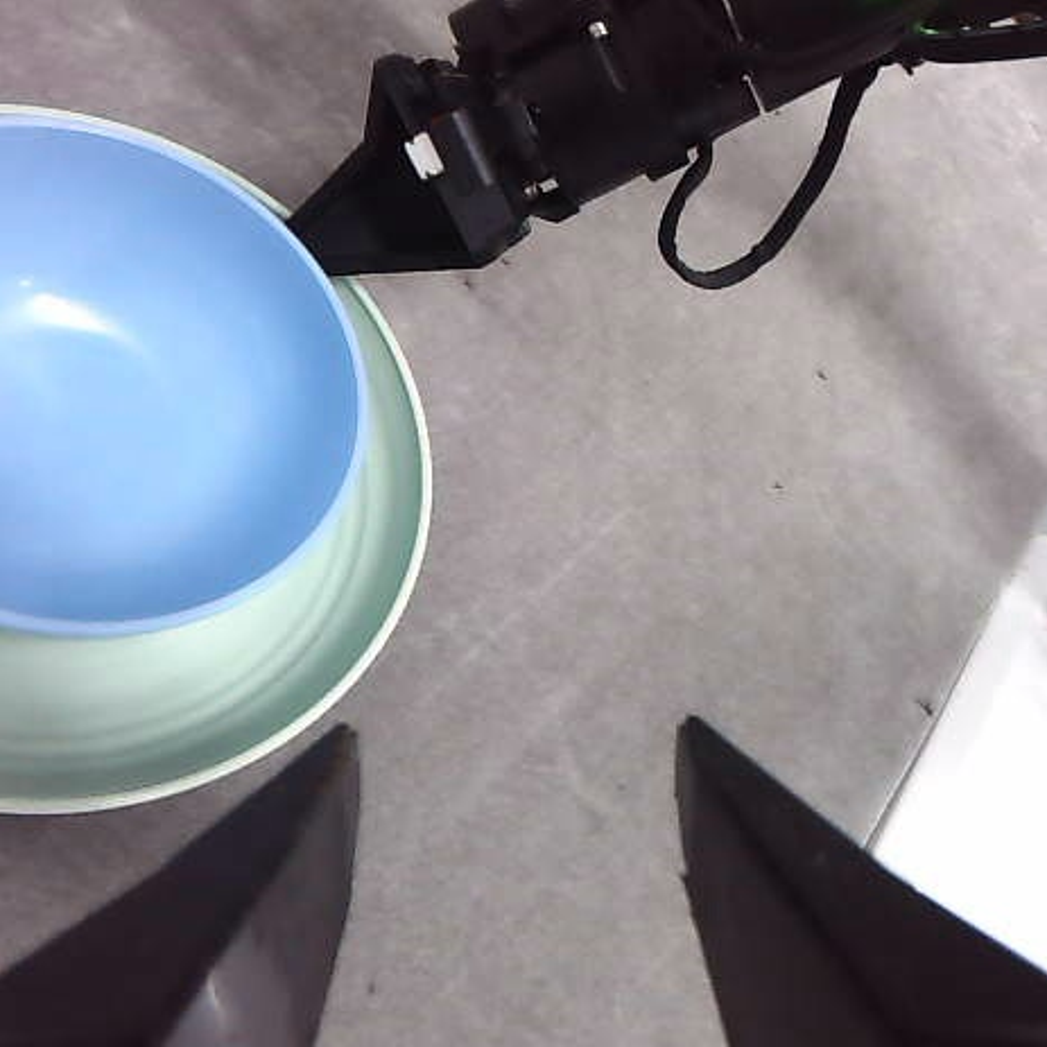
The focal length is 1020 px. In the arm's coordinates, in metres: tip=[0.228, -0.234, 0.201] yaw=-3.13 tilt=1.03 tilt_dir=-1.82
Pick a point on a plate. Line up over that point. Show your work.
Plate: at (120, 720)
Spot straight below the gripper: (251, 1007)
Gap right in the image ≈ -0.045 m
Gap up in the image ≈ 0.056 m
Image right, in the arm's axes = (cos(yaw), sin(yaw)) = (cos(-3.13), sin(-3.13)) = (-1.000, -0.012)
Image up, in the arm's axes = (-sin(yaw), cos(yaw)) = (0.012, -1.000)
Move = gap right * image right + gap up * image up = -0.045 * (-1.000, -0.012) + 0.056 * (0.012, -1.000) = (0.046, -0.055) m
Goal = tip + move = (0.228, -0.234) + (0.046, -0.055) = (0.274, -0.289) m
Length of the move = sqrt(0.046^2 + (-0.055)^2) = 0.072 m
Lined up before moving (within 0.02 m)? 0.072 >= 0.02, so no
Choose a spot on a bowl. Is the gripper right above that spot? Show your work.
Bowl: at (50, 367)
Spot straight below the gripper: (251, 1007)
Gap right in the image ≈ -0.084 m
Gap up in the image ≈ 0.151 m
Image right, in the arm's axes = (cos(yaw), sin(yaw)) = (cos(-3.13), sin(-3.13)) = (-1.000, -0.012)
Image up, in the arm's axes = (-sin(yaw), cos(yaw)) = (0.012, -1.000)
Move = gap right * image right + gap up * image up = -0.084 * (-1.000, -0.012) + 0.151 * (0.012, -1.000) = (0.086, -0.150) m
Goal = tip + move = (0.228, -0.234) + (0.086, -0.150) = (0.314, -0.384) m
Length of the move = sqrt(0.086^2 + (-0.150)^2) = 0.173 m
Lined up (within 0.02 m)? 0.173 >= 0.02, so no
